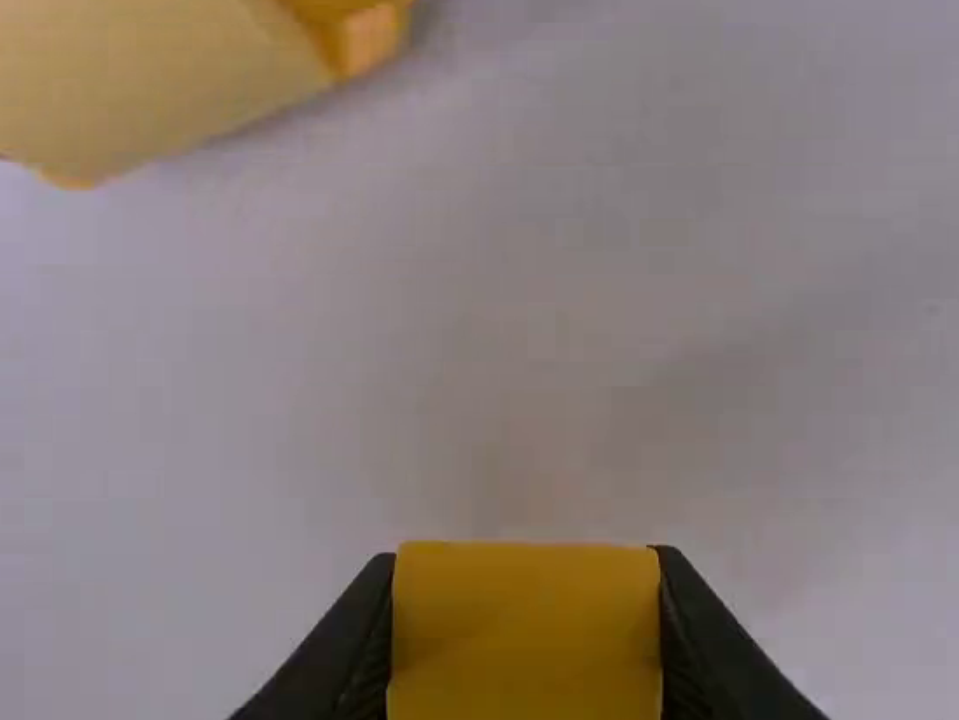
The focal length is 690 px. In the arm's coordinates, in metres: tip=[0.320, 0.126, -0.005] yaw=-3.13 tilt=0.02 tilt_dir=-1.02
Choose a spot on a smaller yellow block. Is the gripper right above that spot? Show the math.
Smaller yellow block: at (524, 647)
Where the gripper would land: (534, 589)
Offset right in the picture ≈ -0.001 m
Offset up in the picture ≈ 0.007 m, ignoring height (the point only appears below the landing spot because of the viewpoint)
Picture right, in the arm's axes = (cos(yaw), sin(yaw)) = (cos(-3.13), sin(-3.13)) = (-1.000, -0.012)
Picture up, in the arm's axes = (-sin(yaw), cos(yaw)) = (0.012, -1.000)
Move = offset right × picture right + offset up × picture up = -0.001 × (-1.000, -0.012) + 0.007 × (0.012, -1.000) = (0.001, -0.007) m
New position = tip + move = (0.320, 0.126) + (0.001, -0.007) = (0.321, 0.119) m
Length of the move = √(0.001² + (-0.007)²) = 0.007 m
Lined up (within 0.02 m)? 0.007 < 0.02, so yes
